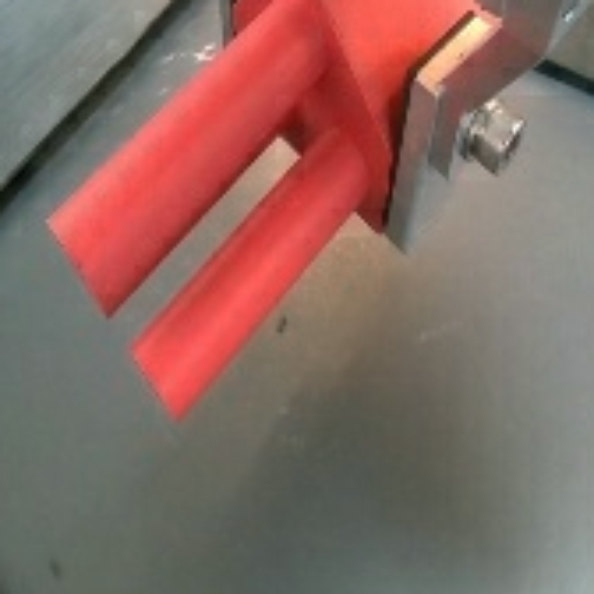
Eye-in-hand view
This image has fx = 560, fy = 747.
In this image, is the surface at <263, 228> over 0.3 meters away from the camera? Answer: no
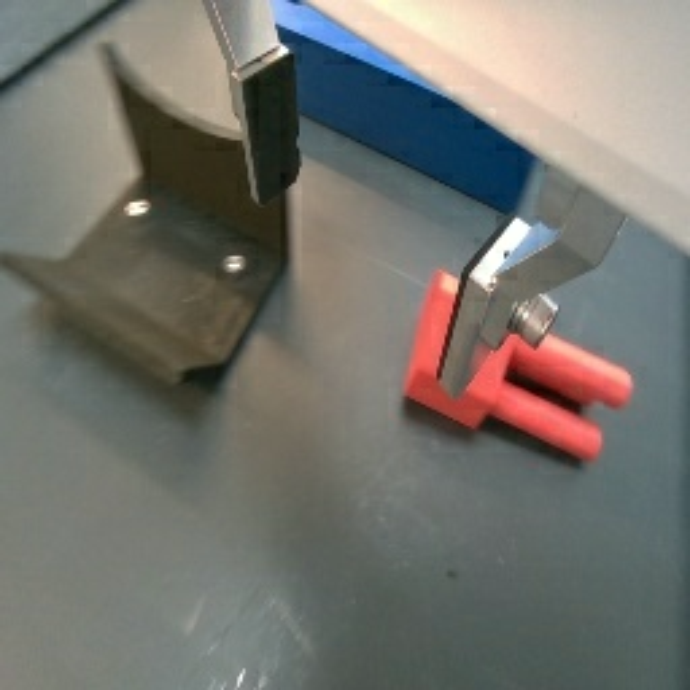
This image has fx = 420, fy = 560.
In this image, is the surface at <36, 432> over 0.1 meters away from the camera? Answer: yes
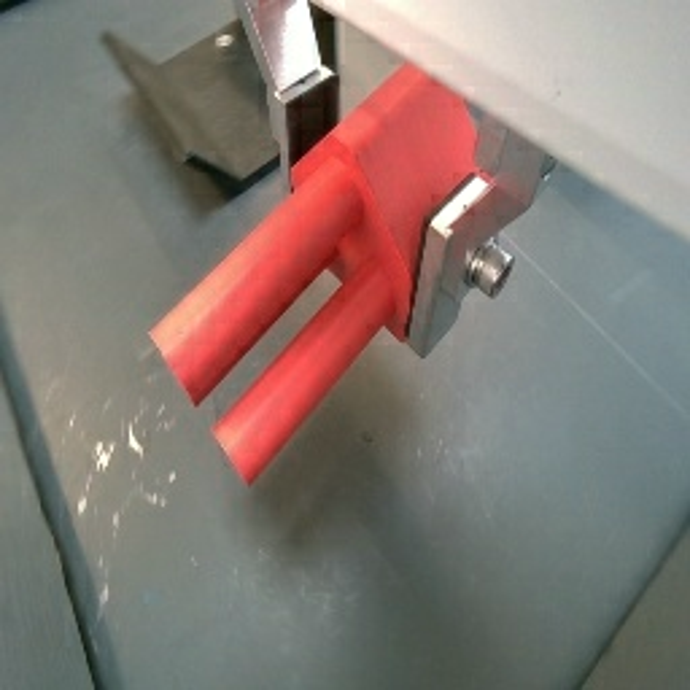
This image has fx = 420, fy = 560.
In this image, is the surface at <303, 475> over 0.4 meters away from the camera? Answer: no
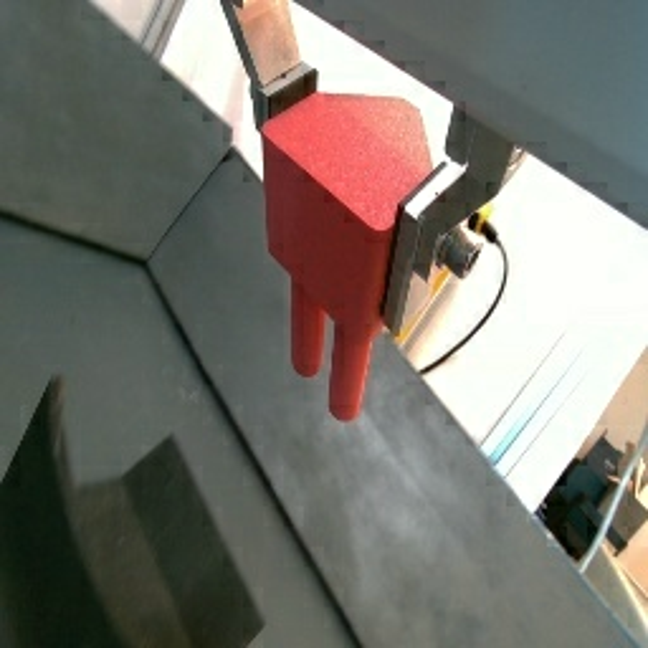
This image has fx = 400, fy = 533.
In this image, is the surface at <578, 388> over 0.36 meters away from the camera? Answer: yes
